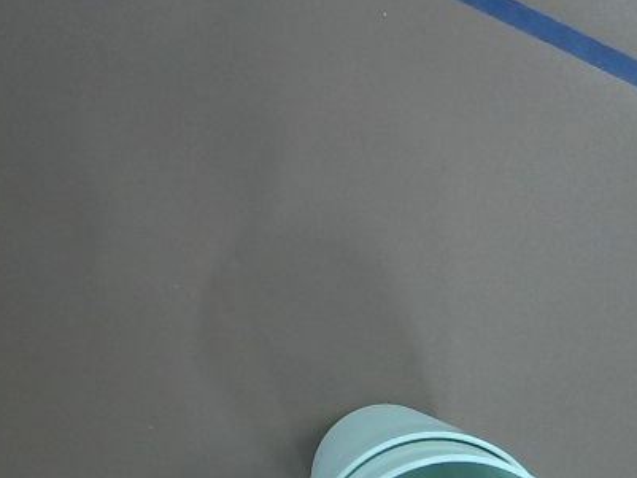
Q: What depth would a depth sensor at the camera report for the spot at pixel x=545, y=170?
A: 12.1 in.
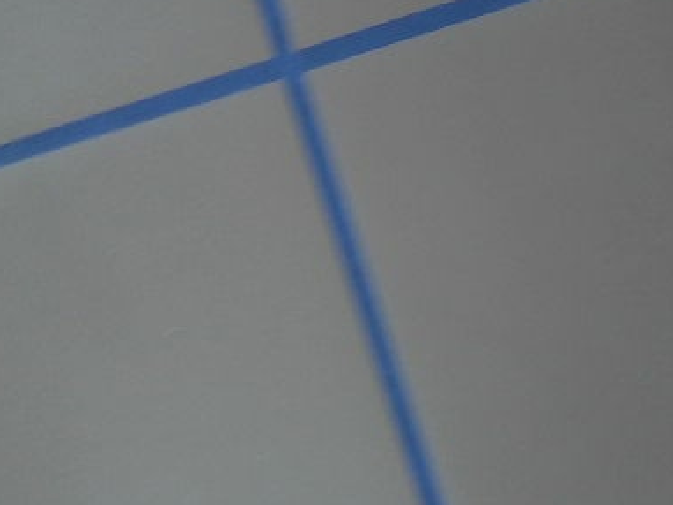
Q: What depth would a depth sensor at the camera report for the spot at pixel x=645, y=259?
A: 13.5 in.
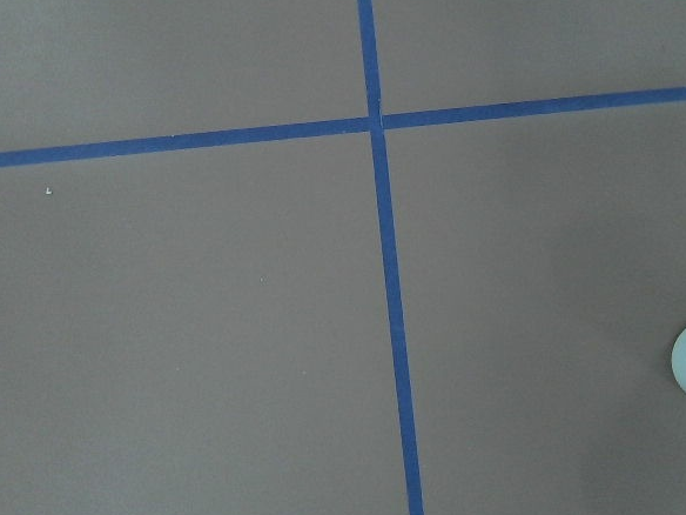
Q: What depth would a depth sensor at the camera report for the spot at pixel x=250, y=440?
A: 15.0 in.
